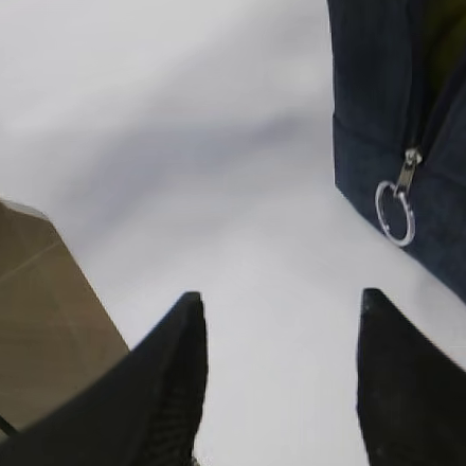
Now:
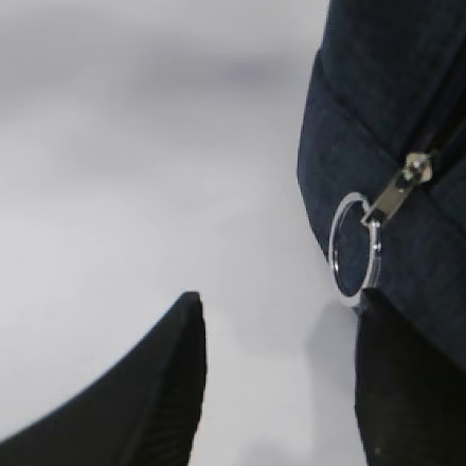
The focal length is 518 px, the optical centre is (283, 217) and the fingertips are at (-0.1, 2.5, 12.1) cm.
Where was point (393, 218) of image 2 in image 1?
[410, 187]
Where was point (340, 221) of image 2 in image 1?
[380, 200]
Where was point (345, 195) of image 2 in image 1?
[378, 185]
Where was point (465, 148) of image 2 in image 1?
[434, 136]
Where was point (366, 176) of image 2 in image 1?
[386, 170]
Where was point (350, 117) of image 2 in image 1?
[365, 142]
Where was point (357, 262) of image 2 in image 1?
[399, 220]
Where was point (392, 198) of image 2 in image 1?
[406, 176]
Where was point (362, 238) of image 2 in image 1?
[397, 206]
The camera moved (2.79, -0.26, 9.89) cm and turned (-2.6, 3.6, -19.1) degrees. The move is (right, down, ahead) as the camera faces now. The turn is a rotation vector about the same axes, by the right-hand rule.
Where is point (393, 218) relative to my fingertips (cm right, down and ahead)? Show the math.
Match in image 1: (410, 187)
Lens distortion: too large to triangulate
Estimated depth ~ 14.4 cm
Right of the camera = (x - centre x) * depth / focal length = (393 - 283) * 14.4 / 518 = 3.1 cm
Down from the camera = (y - centre y) * depth / focal length = (218 - 217) * 14.4 / 518 = 0.0 cm
From the fingertips = (right, down, depth) - fingertips = (3.1, 0.0, 14.4) - (-0.1, 2.5, 12.1) = (3.2, -2.5, 2.3) cm
Would closing now pinch that exact spot? no
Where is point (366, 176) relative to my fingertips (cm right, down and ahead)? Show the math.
Match in image 1: (386, 170)
Lens distortion: too large to triangulate
Estimated depth ~ 14.5 cm
Right of the camera = (x - centre x) * depth / focal length = (366 - 283) * 14.5 / 518 = 2.3 cm
Down from the camera = (y - centre y) * depth / focal length = (176 - 217) * 14.5 / 518 = -1.1 cm
From the fingertips = (right, down, depth) - fingertips = (2.3, -1.1, 14.5) - (-0.1, 2.5, 12.1) = (2.4, -3.6, 2.4) cm
Would closing now pinch that exact spot? no
